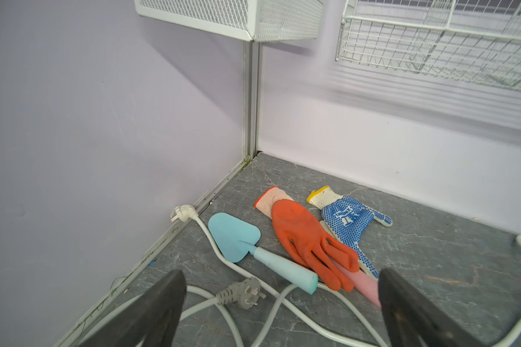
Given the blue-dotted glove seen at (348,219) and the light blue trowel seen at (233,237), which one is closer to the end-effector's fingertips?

The light blue trowel

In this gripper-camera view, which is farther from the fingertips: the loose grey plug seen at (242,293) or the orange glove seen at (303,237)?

The orange glove

